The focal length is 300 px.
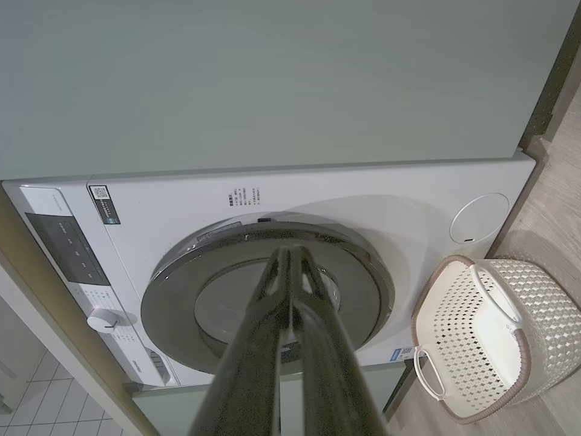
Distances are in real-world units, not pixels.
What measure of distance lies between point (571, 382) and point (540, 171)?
344mm

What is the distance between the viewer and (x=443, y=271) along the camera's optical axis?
0.55m

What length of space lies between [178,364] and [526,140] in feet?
2.67

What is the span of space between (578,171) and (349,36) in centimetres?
40.3

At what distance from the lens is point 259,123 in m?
0.37

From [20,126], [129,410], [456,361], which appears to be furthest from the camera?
[129,410]

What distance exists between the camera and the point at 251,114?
1.179 feet

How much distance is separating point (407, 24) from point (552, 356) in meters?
0.46

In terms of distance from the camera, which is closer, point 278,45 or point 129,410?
point 278,45

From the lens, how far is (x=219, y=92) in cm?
34.0

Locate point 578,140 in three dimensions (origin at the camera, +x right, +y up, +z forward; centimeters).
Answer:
(43.4, 11.7, 42.3)

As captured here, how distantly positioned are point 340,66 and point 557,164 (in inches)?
15.78

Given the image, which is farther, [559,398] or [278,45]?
[559,398]

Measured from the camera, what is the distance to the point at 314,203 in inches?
17.55

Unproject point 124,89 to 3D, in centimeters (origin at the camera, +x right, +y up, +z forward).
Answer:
(-18.4, 14.2, 32.3)

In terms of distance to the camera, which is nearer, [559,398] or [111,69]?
[111,69]

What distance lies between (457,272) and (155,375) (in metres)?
0.69

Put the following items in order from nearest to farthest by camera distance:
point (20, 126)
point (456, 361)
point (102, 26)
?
1. point (102, 26)
2. point (20, 126)
3. point (456, 361)

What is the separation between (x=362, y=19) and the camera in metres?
0.32

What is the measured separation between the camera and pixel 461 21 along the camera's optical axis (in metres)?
0.33

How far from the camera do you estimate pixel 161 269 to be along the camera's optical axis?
453mm

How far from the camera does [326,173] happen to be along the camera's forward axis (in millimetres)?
420

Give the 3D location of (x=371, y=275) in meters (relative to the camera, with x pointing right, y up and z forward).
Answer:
(0.138, -0.099, 0.504)
